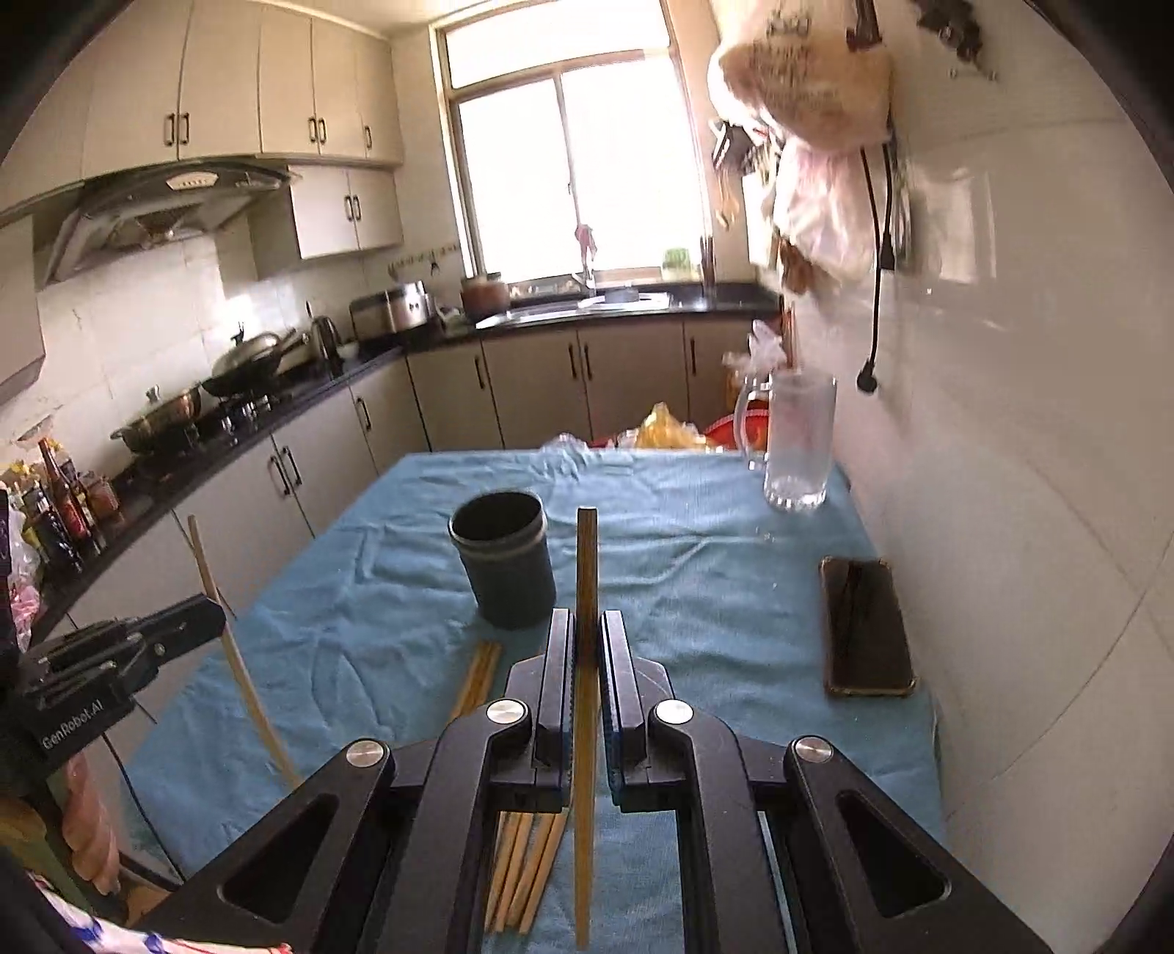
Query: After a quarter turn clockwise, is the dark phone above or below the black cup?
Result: below
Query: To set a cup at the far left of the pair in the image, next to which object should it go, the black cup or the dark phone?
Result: the black cup
